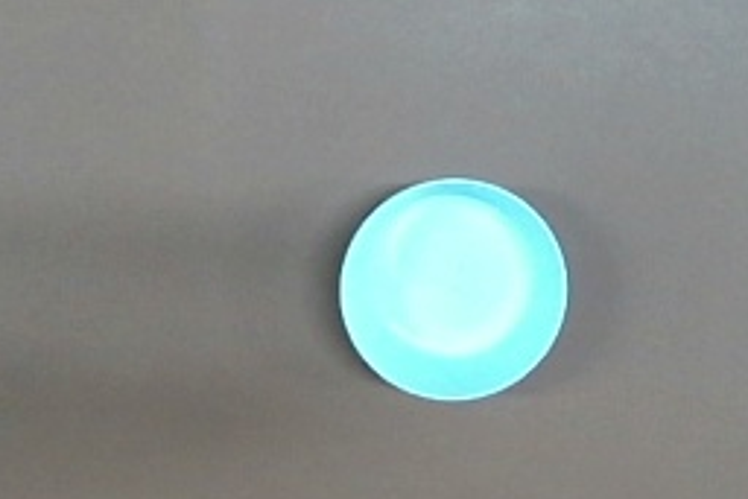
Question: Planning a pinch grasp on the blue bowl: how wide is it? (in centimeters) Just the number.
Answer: 12.5

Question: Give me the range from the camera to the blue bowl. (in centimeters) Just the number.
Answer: 62.9

